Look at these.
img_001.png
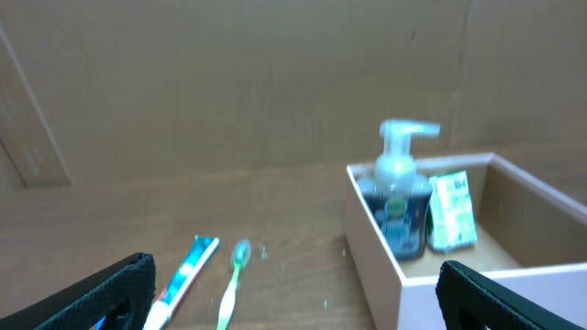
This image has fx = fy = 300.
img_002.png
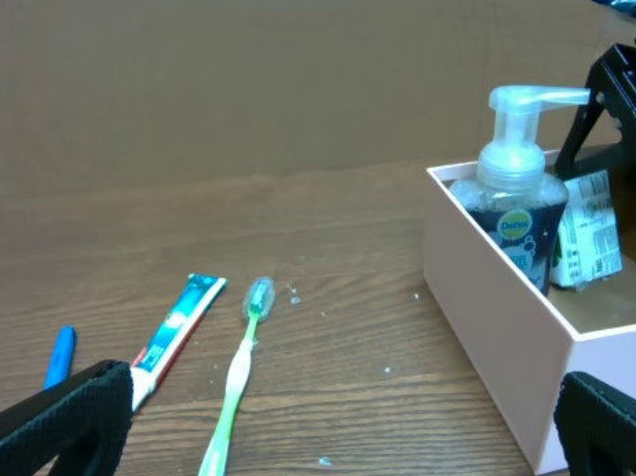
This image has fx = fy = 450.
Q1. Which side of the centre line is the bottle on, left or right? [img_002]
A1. right

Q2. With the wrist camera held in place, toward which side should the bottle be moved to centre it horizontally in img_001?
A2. left

